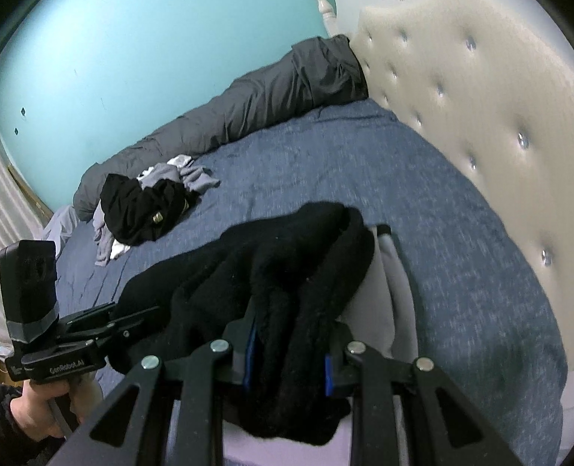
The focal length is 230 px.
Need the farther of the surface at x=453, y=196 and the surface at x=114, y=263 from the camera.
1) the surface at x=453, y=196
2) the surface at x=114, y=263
2

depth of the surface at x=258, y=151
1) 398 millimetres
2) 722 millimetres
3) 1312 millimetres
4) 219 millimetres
2

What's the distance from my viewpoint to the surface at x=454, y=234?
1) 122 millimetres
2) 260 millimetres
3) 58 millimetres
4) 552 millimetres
2

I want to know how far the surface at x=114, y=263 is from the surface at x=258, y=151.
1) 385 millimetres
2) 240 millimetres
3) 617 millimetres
3

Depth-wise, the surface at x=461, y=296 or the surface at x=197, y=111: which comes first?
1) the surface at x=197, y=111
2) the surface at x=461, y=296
2

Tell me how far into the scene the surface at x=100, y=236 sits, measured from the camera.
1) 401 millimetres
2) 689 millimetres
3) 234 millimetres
2

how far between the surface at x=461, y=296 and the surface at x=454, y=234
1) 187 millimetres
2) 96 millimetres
2

